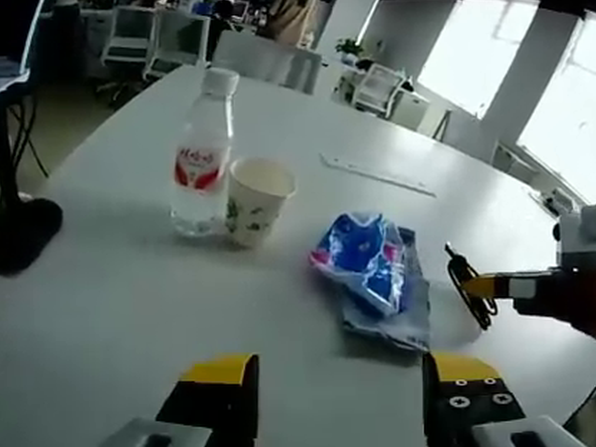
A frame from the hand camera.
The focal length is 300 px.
[request] dist the long pale strip at (376, 174) to the blue packet at (368, 258), in mm?
[reply] About 352mm
[request] What's your best estimate of how long the paper cup is, in mm?
[reply] About 100mm
[request] The white table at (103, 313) from the paper cup at (258, 198), distance, in mm?
[reply] About 181mm
